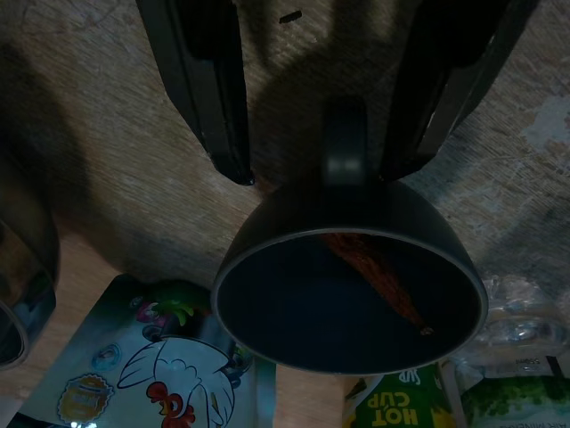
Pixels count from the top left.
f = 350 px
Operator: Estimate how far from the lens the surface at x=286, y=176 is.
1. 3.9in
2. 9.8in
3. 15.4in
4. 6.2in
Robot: 4. 6.2in
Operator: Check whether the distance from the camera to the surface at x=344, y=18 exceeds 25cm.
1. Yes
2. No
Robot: 2. No
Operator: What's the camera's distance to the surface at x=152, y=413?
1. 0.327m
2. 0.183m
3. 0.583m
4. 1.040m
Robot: 2. 0.183m
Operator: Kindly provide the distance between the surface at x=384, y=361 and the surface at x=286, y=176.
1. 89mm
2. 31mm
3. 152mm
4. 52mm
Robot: 1. 89mm
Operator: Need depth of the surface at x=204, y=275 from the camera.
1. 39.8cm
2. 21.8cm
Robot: 2. 21.8cm
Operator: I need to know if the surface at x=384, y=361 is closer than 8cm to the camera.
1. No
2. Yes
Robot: 1. No
